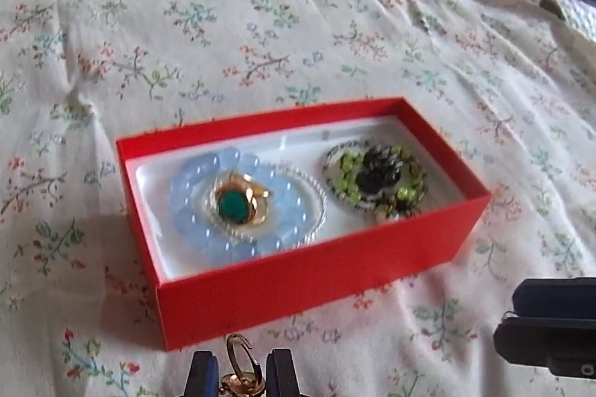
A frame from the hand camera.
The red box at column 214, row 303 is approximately 11 cm in width.
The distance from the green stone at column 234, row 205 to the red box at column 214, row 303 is 5 cm.
